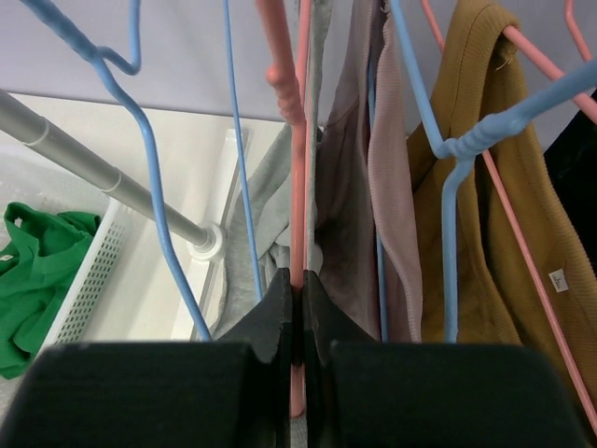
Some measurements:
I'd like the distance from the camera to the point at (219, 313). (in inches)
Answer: 20.4 inches
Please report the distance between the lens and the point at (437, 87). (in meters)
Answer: 0.220 meters
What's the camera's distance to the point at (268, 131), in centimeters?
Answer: 59.3 centimeters
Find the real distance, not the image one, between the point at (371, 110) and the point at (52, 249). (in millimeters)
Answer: 527 millimeters
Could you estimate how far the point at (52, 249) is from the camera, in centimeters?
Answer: 53.2 centimeters
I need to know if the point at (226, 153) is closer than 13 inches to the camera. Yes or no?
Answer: no
